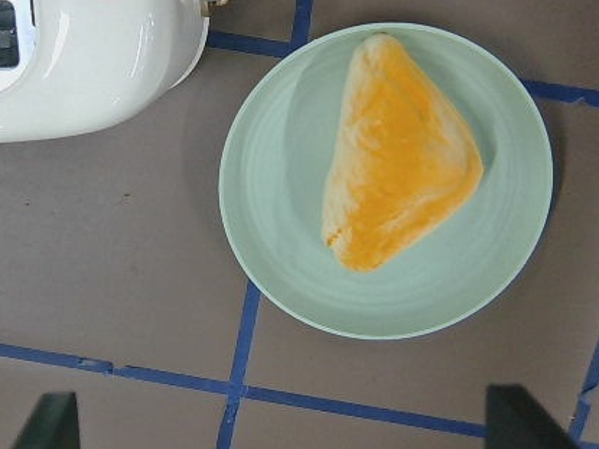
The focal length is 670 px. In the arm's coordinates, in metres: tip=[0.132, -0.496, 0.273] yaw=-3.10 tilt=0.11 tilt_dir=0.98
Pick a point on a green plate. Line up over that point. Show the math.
Green plate: pixel (453, 269)
Spot straight below the gripper: (276, 174)
Gap right in the image ≈ 0.114 m
Gap up in the image ≈ -0.064 m
Image right, in the arm's axes = (cos(yaw), sin(yaw)) = (cos(-3.10), sin(-3.10)) = (-0.999, -0.042)
Image up, in the arm's axes = (-sin(yaw), cos(yaw)) = (0.042, -0.999)
Move = gap right × image right + gap up × image up = 0.114 × (-0.999, -0.042) + (-0.064) × (0.042, -0.999) = (-0.117, 0.059) m
Target = tip + move = (0.132, -0.496) + (-0.117, 0.059) = (0.015, -0.437) m
Distance to move = √((-0.117)² + 0.059²) = 0.131 m
Lined up to begin with (within 0.02 m)? 0.131 ≥ 0.02, so no
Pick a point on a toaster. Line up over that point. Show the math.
Toaster: pixel (54, 33)
Spot straight below the gripper: (276, 174)
Gap right in the image ≈ -0.086 m
Gap up in the image ≈ 0.089 m
Image right, in the arm's axes = (cos(yaw), sin(yaw)) = (cos(-3.10), sin(-3.10)) = (-0.999, -0.042)
Image up, in the arm's axes = (-sin(yaw), cos(yaw)) = (0.042, -0.999)
Move = gap right × image right + gap up × image up = -0.086 × (-0.999, -0.042) + 0.089 × (0.042, -0.999) = (0.090, -0.085) m
Target = tip + move = (0.132, -0.496) + (0.090, -0.085) = (0.222, -0.581) m
Distance to move = √(0.090² + (-0.085)²) = 0.124 m
Lined up to begin with (within 0.02 m)? 0.124 ≥ 0.02, so no
